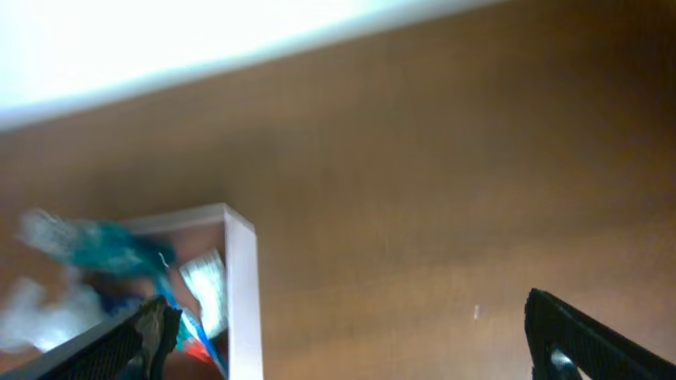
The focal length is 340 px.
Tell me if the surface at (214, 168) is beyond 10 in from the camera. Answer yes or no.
Yes

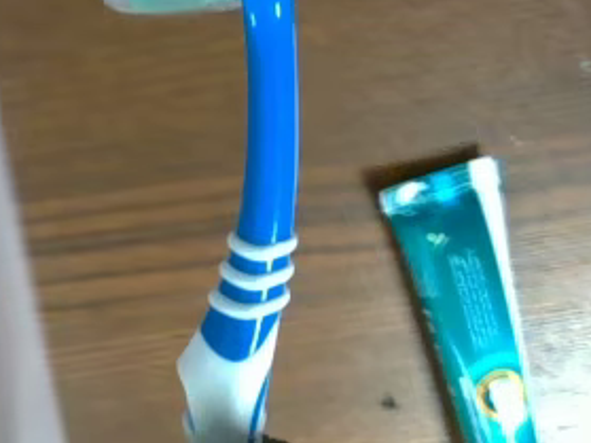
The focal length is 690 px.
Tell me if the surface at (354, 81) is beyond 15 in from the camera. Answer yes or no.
No

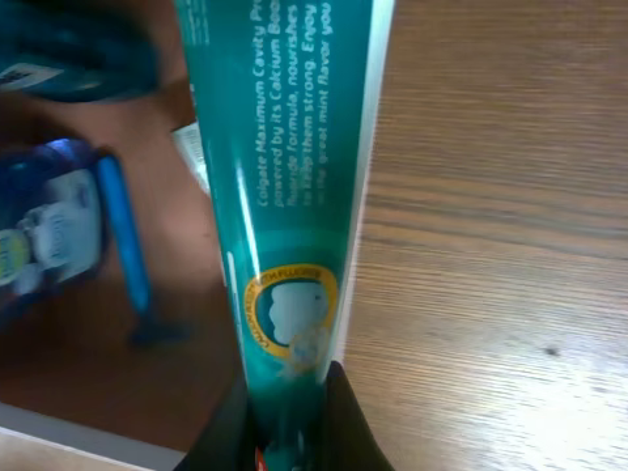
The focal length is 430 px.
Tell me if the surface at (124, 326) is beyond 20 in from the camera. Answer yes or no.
No

